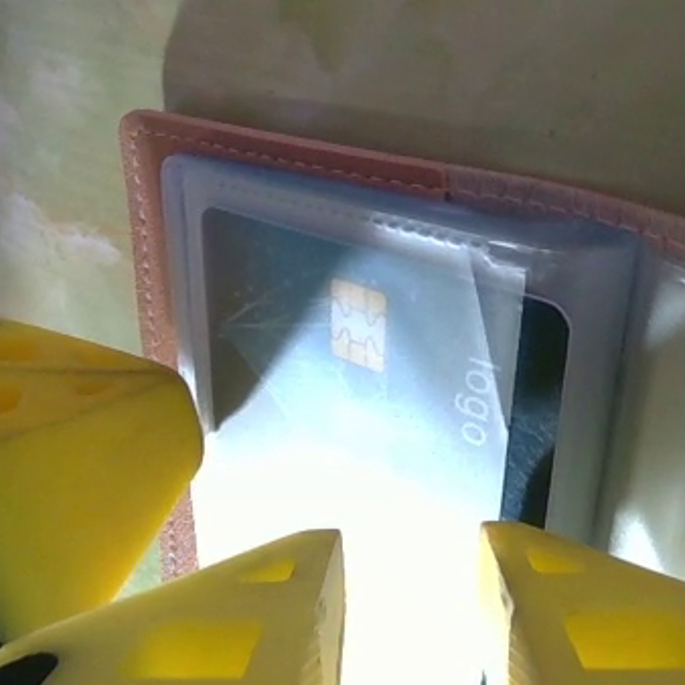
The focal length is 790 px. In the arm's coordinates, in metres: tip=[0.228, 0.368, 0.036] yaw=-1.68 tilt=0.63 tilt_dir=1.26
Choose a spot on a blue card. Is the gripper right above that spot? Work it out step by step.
Blue card: at (392, 357)
Going straight down, the gripper lands at: (448, 527)
Offset right in the picture ≈ -0.006 m
Offset up in the picture ≈ 0.022 m
Picture right, in the arm's axes = (cos(yaw), sin(yaw)) = (cos(-1.68), sin(-1.68)) = (-0.109, -0.994)
Picture up, in the arm's axes = (-sin(yaw), cos(yaw)) = (0.994, -0.109)
Move = offset right × picture right + offset up × picture up = -0.006 × (-0.109, -0.994) + 0.022 × (0.994, -0.109) = (0.023, 0.004) m
Goal = tip + move = (0.228, 0.368) + (0.023, 0.004) = (0.251, 0.372) m
Distance to move = √(0.023² + 0.004²) = 0.023 m
Lined up (within 0.02 m)? 0.023 ≥ 0.02, so no
